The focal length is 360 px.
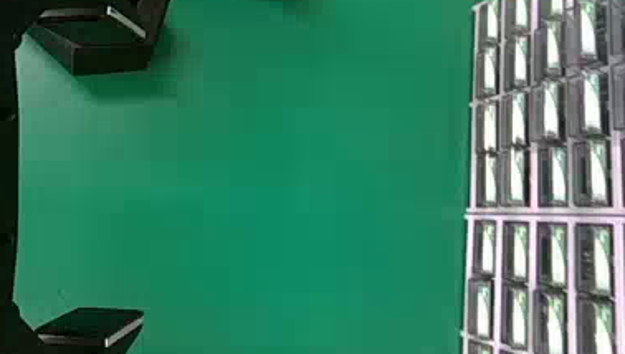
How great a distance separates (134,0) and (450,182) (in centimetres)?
42.5

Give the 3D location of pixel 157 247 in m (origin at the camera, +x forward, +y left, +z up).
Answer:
(0.283, 0.122, -0.056)

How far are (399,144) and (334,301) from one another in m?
0.20

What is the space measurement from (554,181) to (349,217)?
0.25 meters

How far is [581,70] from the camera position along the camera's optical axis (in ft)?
1.28

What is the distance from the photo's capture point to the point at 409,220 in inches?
17.69

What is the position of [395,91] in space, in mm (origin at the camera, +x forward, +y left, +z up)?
(450, -106, 108)

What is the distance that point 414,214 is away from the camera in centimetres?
45.5

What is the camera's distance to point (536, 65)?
17.66 inches

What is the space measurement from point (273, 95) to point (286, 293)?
195 mm

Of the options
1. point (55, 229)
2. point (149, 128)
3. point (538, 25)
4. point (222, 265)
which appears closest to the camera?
point (55, 229)

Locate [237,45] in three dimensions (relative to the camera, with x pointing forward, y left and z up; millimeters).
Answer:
(336, 71, 124)

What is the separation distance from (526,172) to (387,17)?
0.864 ft

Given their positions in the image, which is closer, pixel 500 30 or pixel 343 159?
pixel 343 159

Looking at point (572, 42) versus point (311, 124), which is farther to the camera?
point (572, 42)

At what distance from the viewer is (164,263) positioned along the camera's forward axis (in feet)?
0.93

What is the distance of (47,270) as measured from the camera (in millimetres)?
244

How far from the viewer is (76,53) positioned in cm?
23.9

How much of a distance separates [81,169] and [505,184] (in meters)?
0.46

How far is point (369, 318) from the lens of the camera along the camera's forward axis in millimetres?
405

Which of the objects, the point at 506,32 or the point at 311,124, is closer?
the point at 311,124

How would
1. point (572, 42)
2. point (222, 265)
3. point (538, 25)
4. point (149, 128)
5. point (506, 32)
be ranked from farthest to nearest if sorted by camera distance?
point (506, 32), point (538, 25), point (572, 42), point (222, 265), point (149, 128)

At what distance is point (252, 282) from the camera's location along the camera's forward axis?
1.073ft
